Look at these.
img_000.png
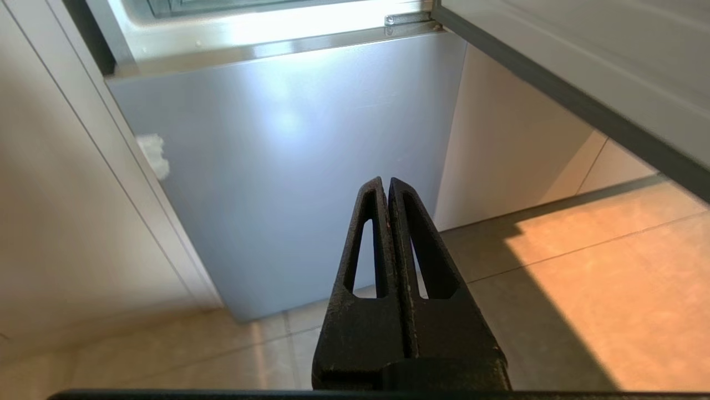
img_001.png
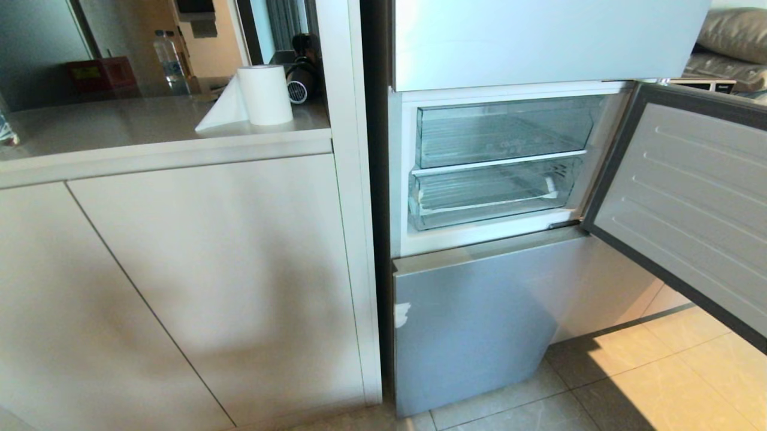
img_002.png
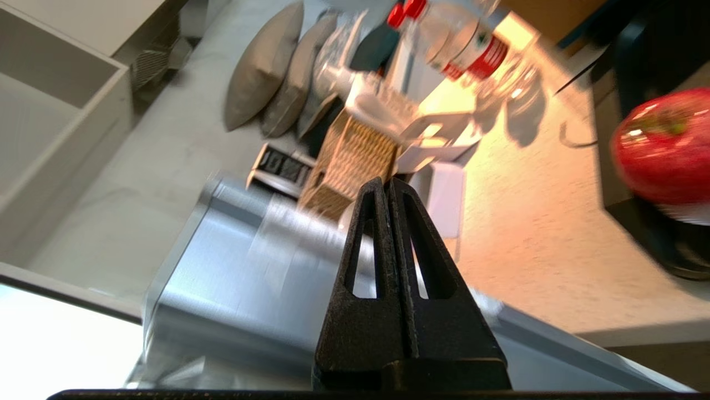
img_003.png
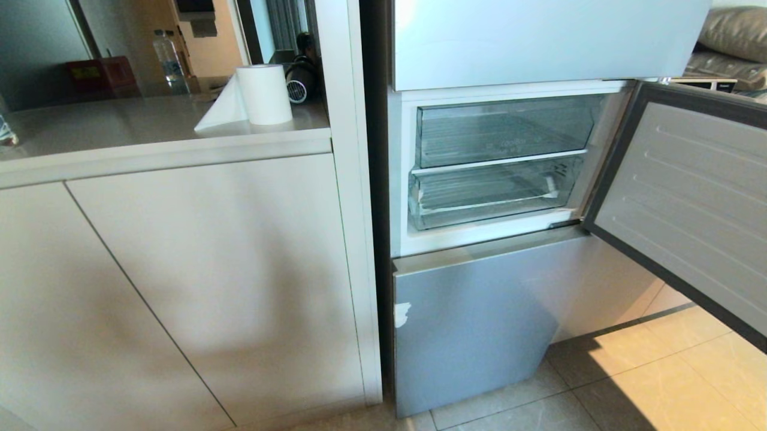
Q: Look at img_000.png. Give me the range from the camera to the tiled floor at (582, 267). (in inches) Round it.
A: about 47 inches
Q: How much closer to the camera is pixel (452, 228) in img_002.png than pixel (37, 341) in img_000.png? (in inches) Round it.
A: 18 inches
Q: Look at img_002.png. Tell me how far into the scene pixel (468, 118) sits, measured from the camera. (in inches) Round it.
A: about 23 inches
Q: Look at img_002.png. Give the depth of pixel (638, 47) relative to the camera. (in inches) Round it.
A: about 14 inches
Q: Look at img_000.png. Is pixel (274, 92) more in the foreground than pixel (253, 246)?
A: yes
